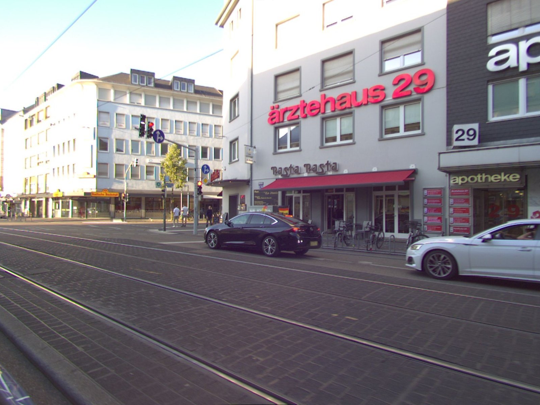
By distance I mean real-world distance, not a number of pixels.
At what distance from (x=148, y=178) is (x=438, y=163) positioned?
36520 millimetres

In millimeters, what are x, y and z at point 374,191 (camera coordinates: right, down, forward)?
(5105, -517, 16579)

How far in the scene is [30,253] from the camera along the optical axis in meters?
10.5

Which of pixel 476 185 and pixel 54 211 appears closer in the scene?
pixel 476 185

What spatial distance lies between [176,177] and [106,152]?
9698 mm

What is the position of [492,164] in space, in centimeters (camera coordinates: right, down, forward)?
(785, -131, 1205)

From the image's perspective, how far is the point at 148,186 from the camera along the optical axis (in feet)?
141

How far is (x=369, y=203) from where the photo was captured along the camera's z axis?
16591 millimetres

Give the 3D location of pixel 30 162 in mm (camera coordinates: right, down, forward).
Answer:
(-38334, -6150, 52911)

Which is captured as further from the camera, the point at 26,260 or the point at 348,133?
the point at 348,133

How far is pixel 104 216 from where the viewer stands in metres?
47.3

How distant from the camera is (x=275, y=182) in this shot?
64.0 feet

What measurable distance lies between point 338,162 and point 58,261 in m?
13.3

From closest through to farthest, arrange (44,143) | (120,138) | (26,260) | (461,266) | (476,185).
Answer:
(461,266) < (26,260) < (476,185) < (120,138) < (44,143)

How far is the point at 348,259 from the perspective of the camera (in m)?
11.0

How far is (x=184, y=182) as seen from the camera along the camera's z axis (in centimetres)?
4003

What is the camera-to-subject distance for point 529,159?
449 inches

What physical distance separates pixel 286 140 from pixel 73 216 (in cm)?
3384

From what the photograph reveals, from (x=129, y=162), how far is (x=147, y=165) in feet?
7.27

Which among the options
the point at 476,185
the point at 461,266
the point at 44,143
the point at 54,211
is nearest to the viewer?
the point at 461,266

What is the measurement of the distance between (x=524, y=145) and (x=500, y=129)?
2009 mm

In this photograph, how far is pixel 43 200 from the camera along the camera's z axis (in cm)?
4794

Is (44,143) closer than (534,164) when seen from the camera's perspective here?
No
